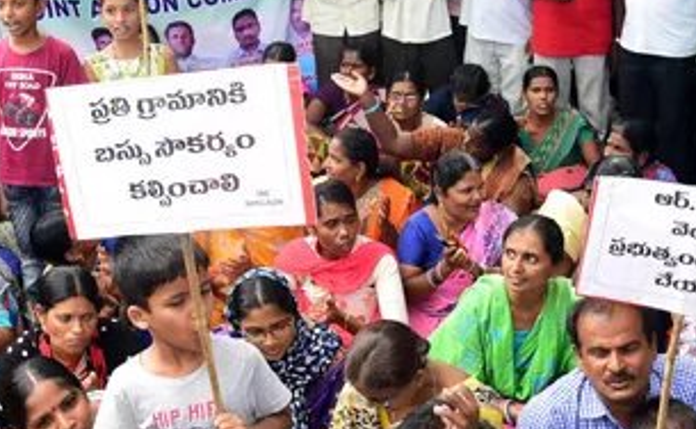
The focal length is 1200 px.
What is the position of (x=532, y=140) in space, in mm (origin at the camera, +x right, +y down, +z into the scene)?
(1012, -408, 6623)

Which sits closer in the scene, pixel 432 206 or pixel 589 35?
pixel 432 206

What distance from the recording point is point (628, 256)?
3.33 metres

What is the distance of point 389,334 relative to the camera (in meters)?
3.73

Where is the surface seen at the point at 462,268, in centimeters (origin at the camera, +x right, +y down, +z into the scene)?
(49, 23, 520)

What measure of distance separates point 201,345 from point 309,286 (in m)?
1.98

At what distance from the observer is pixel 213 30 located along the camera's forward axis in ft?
27.3

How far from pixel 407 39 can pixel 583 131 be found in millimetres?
1501

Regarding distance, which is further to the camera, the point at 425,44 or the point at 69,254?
the point at 425,44

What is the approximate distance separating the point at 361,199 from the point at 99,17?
3.13m

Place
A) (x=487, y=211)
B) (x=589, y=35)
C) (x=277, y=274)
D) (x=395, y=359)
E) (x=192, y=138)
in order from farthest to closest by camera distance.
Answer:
1. (x=589, y=35)
2. (x=487, y=211)
3. (x=277, y=274)
4. (x=395, y=359)
5. (x=192, y=138)

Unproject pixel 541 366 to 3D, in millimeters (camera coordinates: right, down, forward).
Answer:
(714, 560, 4460)

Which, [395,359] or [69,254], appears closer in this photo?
[395,359]

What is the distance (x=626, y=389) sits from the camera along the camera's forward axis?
3565 millimetres

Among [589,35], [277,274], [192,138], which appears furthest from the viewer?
[589,35]

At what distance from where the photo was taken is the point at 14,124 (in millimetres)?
5919

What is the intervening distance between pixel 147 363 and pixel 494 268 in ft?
7.87

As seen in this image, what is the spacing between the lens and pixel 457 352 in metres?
4.52

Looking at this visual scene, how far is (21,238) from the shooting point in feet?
20.2

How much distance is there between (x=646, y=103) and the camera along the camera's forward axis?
7.09 m

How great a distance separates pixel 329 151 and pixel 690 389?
8.83 ft

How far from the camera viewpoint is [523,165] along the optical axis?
6095 mm

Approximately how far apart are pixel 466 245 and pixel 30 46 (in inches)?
93.6
